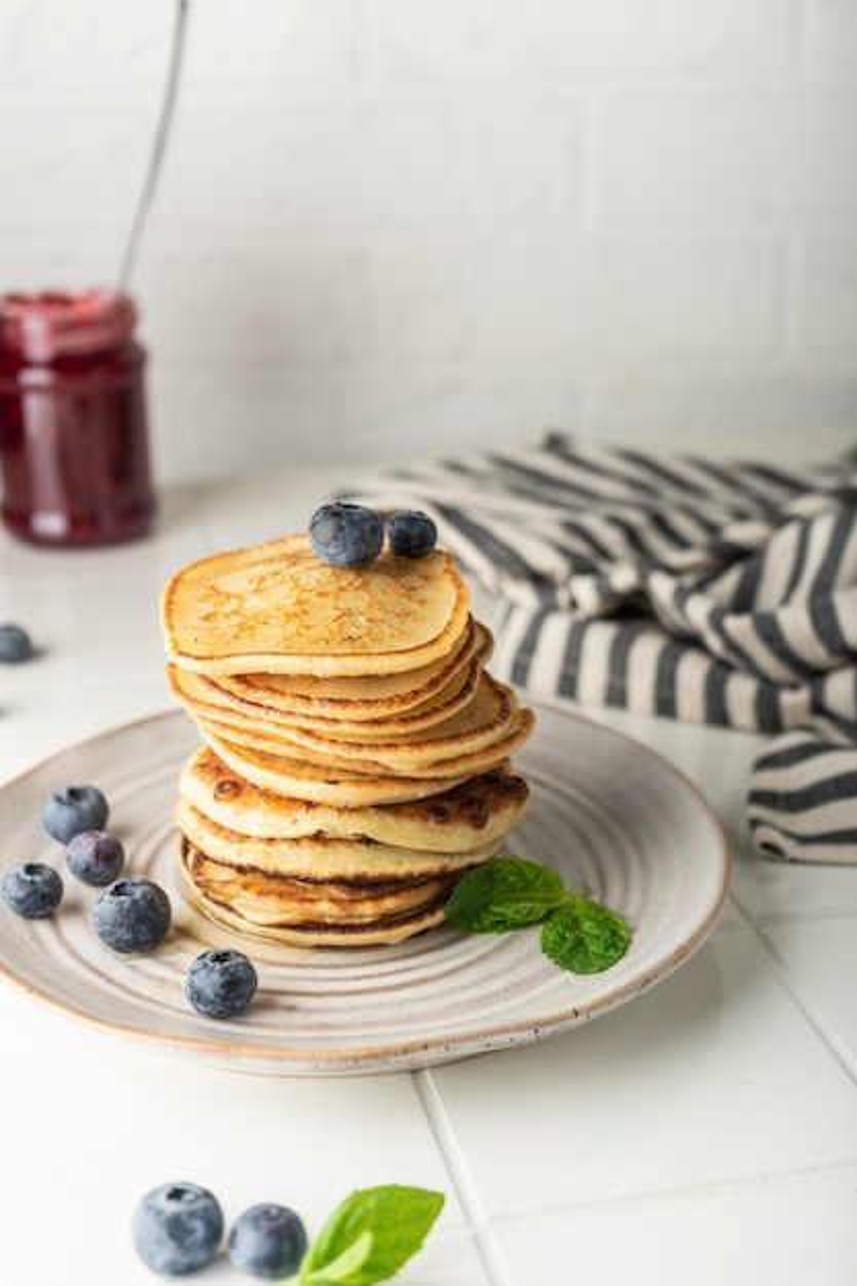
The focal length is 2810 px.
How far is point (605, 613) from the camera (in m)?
0.772
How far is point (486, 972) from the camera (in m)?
0.572
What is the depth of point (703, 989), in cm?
59.6
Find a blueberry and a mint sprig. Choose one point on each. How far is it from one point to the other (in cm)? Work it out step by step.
Blueberry: at (177, 1227), depth ≈ 50.6 cm
Mint sprig: at (543, 906), depth ≈ 59.1 cm
Offset in the image plane ≈ 8.6 cm
Depth offset = 59.1 - 50.6 = 8.5 cm
Distance = √(offset in the image plane² + depth offset²) = √(8.6² + 8.5²) = 12.1 cm
